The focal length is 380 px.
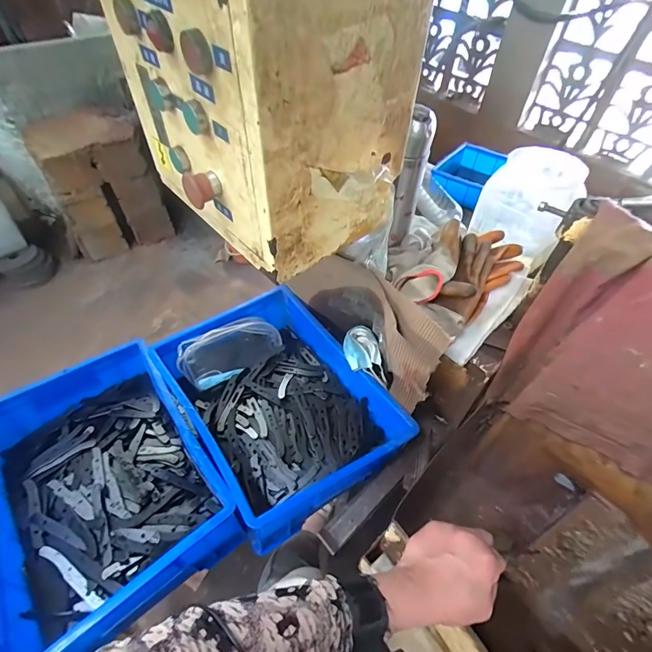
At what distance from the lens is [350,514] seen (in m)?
0.59

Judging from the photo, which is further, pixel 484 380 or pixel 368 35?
pixel 484 380

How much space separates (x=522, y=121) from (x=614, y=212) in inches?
91.07

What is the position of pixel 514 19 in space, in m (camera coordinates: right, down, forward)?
(1.029, -1.677, 2.075)

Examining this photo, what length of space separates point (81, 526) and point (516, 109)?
2.78m

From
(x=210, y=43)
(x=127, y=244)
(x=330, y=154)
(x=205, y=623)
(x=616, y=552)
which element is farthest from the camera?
(x=127, y=244)

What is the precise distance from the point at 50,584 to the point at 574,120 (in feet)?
9.16

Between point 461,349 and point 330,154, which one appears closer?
point 330,154

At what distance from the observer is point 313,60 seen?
303mm

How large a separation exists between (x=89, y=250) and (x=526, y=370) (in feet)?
7.53

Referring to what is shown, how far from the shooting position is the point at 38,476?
24.71 inches

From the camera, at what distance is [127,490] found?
1.994ft

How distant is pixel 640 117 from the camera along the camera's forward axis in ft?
6.09

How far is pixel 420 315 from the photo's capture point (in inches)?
20.76

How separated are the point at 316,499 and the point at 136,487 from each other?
0.968 ft

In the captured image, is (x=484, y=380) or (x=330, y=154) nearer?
(x=330, y=154)

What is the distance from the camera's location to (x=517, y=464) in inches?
21.95

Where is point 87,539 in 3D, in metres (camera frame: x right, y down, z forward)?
(-0.348, 0.310, 0.553)

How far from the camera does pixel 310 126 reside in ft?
1.11

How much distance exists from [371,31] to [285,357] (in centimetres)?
59.2

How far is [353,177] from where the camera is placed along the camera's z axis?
0.42 metres

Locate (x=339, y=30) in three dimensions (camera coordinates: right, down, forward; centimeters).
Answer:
(1.0, -23.4, 30.0)

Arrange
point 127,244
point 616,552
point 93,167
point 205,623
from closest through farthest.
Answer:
1. point 205,623
2. point 616,552
3. point 93,167
4. point 127,244
